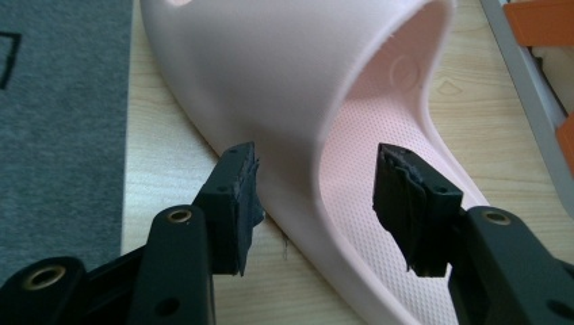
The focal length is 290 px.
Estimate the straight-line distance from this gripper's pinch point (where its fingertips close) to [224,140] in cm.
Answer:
4.3

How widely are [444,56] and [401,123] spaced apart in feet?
0.245

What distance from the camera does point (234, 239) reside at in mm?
75

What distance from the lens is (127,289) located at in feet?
0.216

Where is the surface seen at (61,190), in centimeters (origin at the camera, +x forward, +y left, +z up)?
(69.9, 54.1, -6.6)

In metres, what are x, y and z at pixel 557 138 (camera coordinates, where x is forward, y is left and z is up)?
(0.203, -0.188, 0.017)

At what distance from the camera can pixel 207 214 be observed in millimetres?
73

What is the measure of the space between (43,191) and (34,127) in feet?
0.539

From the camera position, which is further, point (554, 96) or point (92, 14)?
point (92, 14)

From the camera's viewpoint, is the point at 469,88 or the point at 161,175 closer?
the point at 161,175

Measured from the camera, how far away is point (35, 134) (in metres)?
0.715

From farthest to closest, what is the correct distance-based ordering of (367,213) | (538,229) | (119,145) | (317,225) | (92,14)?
1. (92,14)
2. (119,145)
3. (538,229)
4. (367,213)
5. (317,225)

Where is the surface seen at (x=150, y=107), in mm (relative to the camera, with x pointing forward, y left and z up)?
(143, 67, 27)

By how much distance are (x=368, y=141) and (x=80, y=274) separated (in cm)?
15.0

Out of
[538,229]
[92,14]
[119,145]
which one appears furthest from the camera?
[92,14]

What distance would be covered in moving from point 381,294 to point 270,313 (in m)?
0.052

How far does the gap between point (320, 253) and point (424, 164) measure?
0.070 m

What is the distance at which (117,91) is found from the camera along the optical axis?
79.7 centimetres

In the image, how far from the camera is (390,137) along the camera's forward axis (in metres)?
0.179

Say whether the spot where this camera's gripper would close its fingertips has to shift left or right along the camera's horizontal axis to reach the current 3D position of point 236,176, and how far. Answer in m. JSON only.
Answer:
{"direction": "left", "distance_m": 0.024}

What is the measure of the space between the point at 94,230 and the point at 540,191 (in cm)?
81.7

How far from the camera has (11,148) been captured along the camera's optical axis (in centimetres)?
69.3

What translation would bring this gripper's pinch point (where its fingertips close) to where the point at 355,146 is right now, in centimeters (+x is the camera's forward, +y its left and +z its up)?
(5.8, -3.0, 1.1)

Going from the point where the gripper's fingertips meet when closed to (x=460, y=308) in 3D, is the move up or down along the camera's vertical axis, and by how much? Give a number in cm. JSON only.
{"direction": "down", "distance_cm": 3.3}

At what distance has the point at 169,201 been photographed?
0.438 feet

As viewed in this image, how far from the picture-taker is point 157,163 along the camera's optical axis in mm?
137

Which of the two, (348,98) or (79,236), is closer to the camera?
(348,98)
